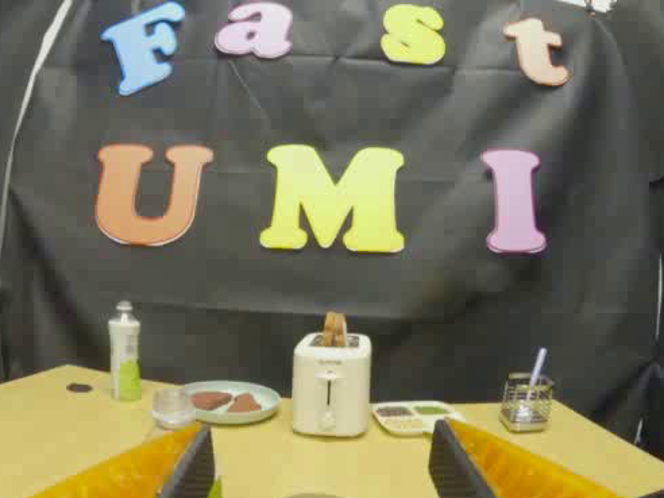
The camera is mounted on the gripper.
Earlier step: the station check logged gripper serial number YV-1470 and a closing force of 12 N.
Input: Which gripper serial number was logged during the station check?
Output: The logged gripper serial number was YV-1470.
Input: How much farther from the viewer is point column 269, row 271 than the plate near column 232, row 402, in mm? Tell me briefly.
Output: Approximately 216 millimeters.
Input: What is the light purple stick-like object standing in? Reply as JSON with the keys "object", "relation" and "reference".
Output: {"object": "light purple stick-like object", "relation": "in", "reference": "metal mesh basket"}
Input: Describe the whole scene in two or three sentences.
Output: A yellowish table holds a white toaster with bread sticking out, a plate with brown pieces on it, a divided tray, a bottle, a clear cup and a metal mesh basket. Behind it hangs a black cloth with colourful letters spelling "Fast UMI". Two gripper fingers with orange parts reach in from the bottom of the view.
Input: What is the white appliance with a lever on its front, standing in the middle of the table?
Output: It is a toaster.
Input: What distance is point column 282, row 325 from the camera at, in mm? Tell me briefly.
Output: That's 964 millimeters.
